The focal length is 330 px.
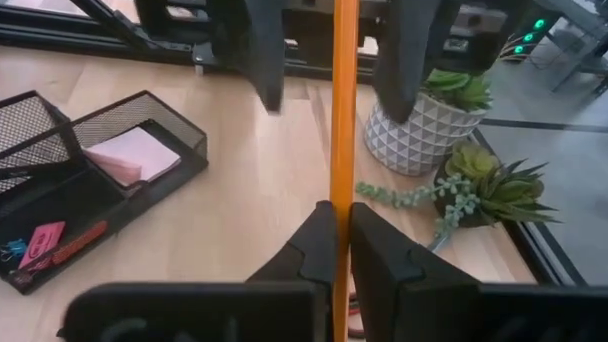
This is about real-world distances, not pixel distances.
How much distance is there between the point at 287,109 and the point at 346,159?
41.6 centimetres

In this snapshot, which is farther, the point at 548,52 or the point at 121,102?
the point at 548,52

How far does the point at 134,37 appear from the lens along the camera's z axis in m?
0.47

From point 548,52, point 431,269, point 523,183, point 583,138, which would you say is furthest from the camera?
point 548,52

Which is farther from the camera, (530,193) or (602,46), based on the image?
(602,46)

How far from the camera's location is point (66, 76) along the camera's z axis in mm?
442

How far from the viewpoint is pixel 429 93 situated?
1.258ft

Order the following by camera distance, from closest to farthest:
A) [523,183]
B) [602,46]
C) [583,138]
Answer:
[523,183] → [583,138] → [602,46]

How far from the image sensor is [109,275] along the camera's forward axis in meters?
0.29

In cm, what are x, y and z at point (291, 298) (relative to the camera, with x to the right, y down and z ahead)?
(-0.1, 1.4, 3.5)

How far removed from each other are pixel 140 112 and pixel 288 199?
0.686 feet

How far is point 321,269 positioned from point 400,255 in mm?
18

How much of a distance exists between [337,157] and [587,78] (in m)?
4.85

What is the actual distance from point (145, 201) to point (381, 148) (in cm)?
30.5

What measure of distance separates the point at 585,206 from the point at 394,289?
2.80 m

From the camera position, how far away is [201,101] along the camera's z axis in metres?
0.47

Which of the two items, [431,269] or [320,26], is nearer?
[431,269]

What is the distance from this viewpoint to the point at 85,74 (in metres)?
0.45

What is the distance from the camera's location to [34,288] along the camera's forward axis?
272 mm

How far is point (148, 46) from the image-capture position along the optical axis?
482 millimetres

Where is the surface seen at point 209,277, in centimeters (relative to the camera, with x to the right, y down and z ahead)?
(-9.2, 10.3, 31.4)

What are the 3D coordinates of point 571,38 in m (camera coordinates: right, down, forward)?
(2.898, -1.434, 3.445)

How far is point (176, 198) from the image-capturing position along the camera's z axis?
36.1cm
